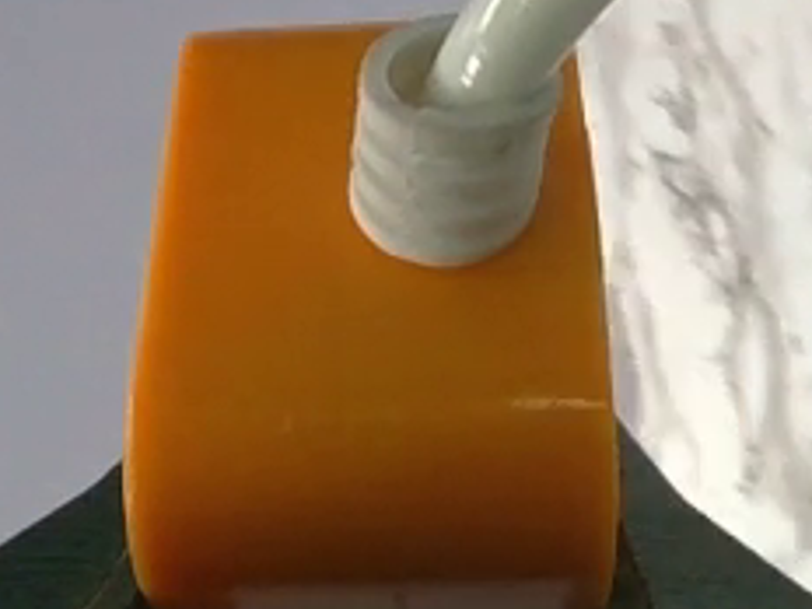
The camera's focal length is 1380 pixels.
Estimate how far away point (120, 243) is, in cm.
59.8
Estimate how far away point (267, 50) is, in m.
0.108
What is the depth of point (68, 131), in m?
0.609
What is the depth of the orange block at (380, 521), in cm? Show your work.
Real size ≈ 3.1 cm
Edges: (131, 521), (614, 521)
Apparent size = 614 − 131 = 483 px
Depth = focal length × real size / apparent size = 1380 × 3.1 / 483 = 8.9 cm
